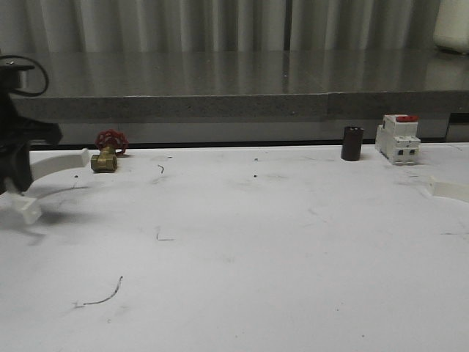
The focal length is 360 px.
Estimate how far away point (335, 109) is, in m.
0.626
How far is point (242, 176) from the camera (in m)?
0.555
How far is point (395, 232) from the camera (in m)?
0.409
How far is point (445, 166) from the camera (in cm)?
57.3
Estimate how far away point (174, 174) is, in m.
0.560
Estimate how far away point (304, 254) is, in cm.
37.7
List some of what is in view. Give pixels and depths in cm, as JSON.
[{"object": "brass valve red handwheel", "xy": [111, 143], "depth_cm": 59.9}, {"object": "white container on counter", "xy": [451, 31], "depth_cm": 101.5}, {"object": "grey stone counter", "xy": [238, 96], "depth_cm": 62.3}, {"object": "dark brown cylindrical capacitor", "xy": [352, 137], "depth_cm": 57.3}]
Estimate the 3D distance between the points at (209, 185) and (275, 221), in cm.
13.5
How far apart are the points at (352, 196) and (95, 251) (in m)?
0.329
